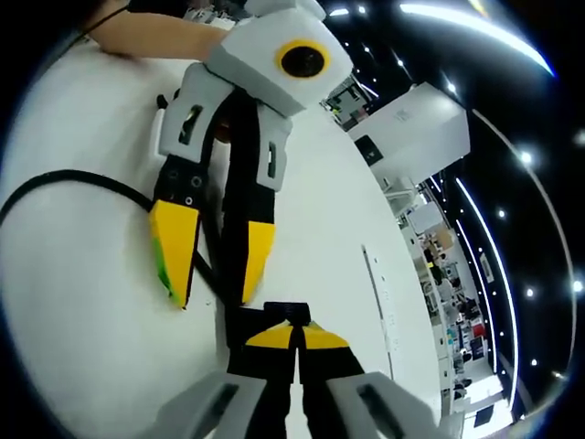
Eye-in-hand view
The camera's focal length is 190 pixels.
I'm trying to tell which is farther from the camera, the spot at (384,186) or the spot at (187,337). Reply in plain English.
Of the spot at (384,186) and the spot at (187,337), the one with the larger depth is the spot at (384,186).
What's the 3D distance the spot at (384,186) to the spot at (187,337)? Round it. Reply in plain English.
As the crow flies, the spot at (384,186) to the spot at (187,337) is 256 centimetres.
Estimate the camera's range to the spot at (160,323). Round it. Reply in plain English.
Looking through the camera, the spot at (160,323) is about 7 centimetres away.
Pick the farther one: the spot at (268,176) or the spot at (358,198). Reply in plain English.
Of the spot at (268,176) and the spot at (358,198), the more distant from the viewpoint is the spot at (358,198).
